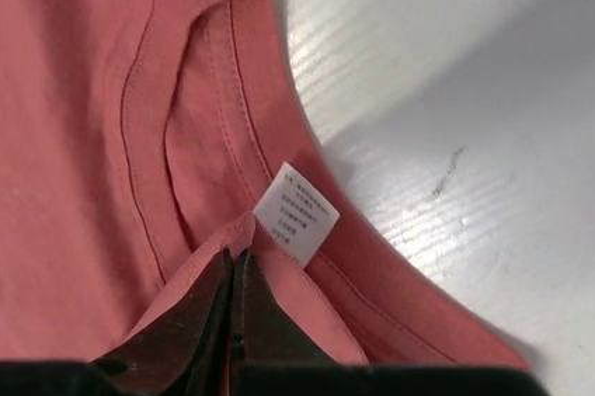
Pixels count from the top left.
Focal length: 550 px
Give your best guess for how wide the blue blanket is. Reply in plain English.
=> The camera can't see the blue blanket from here.
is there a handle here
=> no
How wide must the gripper open to fit around the white label? Reply in plain English.
=> It measures about 26 millimetres.
